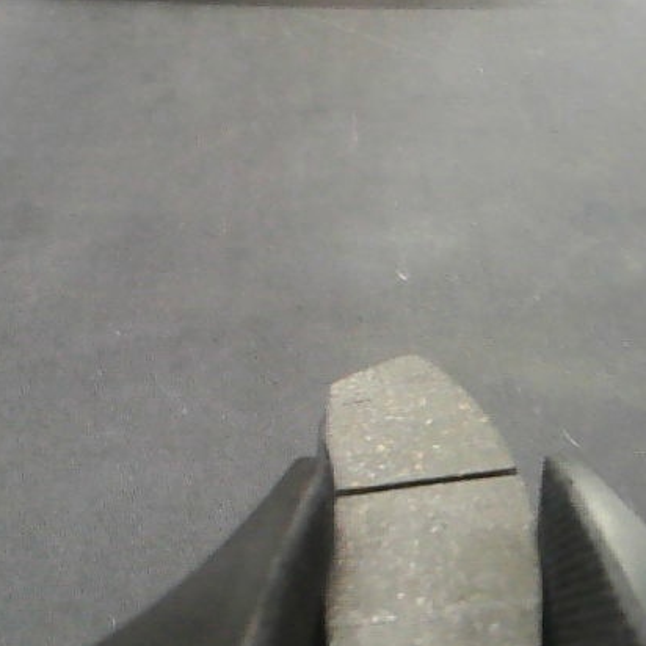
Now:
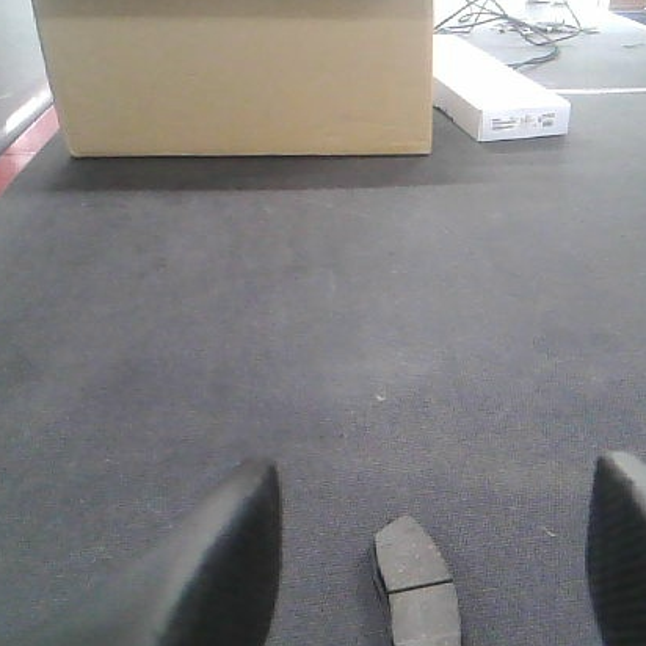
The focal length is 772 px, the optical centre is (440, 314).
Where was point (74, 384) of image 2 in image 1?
[81, 241]
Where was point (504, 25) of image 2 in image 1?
out of view
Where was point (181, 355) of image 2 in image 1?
[192, 212]
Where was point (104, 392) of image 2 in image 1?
[112, 253]
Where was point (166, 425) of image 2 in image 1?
[179, 295]
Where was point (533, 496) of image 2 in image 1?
[559, 398]
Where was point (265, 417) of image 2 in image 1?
[282, 292]
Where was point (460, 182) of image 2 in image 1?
[500, 7]
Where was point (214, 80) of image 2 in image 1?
out of view
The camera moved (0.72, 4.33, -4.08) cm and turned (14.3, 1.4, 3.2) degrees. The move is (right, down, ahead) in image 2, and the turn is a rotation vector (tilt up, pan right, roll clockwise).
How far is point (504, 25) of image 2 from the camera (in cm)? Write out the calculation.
Same point in image 1: out of view, so can't triangulate
Depth ~ 198.9 cm
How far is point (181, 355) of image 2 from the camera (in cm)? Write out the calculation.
Same point in image 1: (192, 212)
Lens distortion: small
With the camera's turn undone = (192, 212) rotated by (-14.3, -1.4, -3.2) degrees = (171, 420)
Disparity in y = 420 - 355 = 65 px
Pixels from centre = 420 - 314 = 106 px
Depth = (focal length * move down - pixels from centre * move ahead) / disparity = (772 * 4.33 - 106 * (-4.08)) / 65 = (3342.76 - (-432.48)) / 65 = 3775.24 / 65 = 58.1 cm
